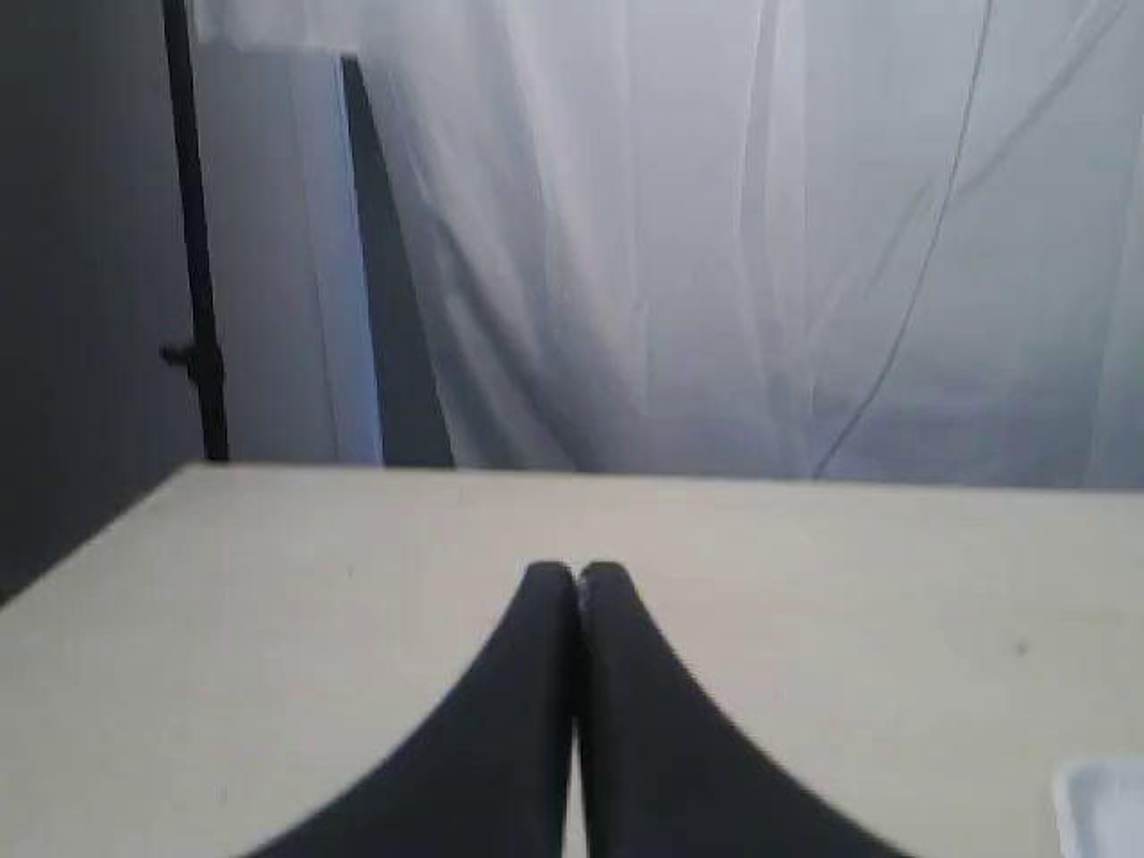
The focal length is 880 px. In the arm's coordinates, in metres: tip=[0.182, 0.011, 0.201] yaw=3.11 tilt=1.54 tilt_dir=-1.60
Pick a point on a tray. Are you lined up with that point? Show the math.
Tray: at (1107, 798)
Where the gripper would land if lowered straight down: below the image
Error right in the image ≈ 0.228 m
Error up in the image ≈ 0.190 m
Image right, in the arm's axes = (cos(yaw), sin(yaw)) = (cos(3.11), sin(3.11)) = (-1.000, 0.032)
Image up, in the arm's axes = (-sin(yaw), cos(yaw)) = (-0.032, -1.000)
Move = error right · image right + error up · image up = 0.228 · (-1.000, 0.032) + 0.190 · (-0.032, -1.000) = (-0.234, -0.183) m
Target = tip + move = (0.182, 0.011) + (-0.234, -0.183) = (-0.052, -0.172) m
Distance to move = √((-0.234)² + (-0.183)²) = 0.297 m
Lined up (within 0.02 m)? 0.297 ≥ 0.02, so no
